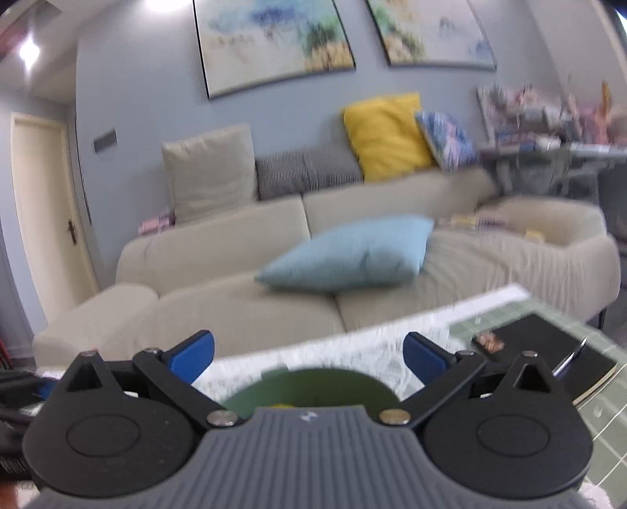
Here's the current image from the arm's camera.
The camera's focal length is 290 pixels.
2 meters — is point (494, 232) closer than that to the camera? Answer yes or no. yes
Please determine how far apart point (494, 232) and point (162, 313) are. approx. 1.15 meters
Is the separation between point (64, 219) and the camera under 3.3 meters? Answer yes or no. yes
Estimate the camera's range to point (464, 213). approx. 1.24 meters
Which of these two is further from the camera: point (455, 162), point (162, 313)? point (455, 162)
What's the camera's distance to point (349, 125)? approx. 1.31 meters
